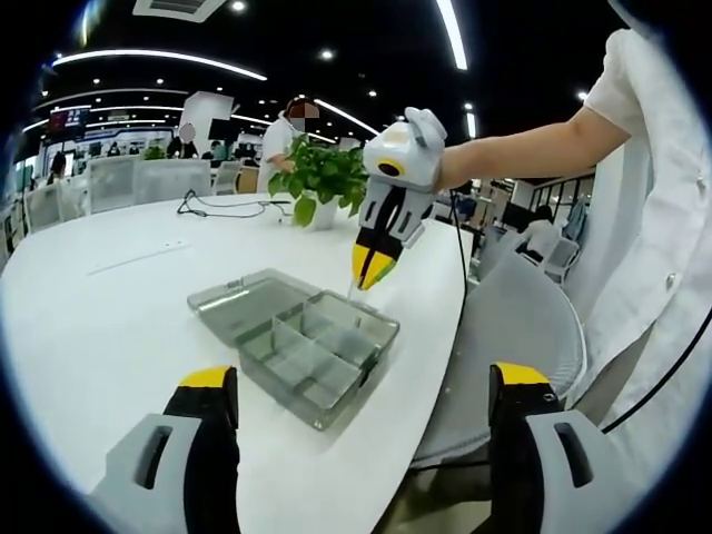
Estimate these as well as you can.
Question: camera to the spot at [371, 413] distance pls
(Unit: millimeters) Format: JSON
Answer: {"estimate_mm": 199}

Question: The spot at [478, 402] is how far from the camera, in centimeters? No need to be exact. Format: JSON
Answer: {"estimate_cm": 18}

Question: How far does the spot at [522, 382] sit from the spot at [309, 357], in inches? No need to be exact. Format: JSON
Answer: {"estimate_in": 8}

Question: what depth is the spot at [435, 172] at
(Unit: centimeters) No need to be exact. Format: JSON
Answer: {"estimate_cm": 22}

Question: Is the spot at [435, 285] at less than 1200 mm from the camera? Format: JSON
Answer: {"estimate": true}

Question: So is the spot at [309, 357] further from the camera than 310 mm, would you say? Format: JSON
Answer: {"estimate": false}

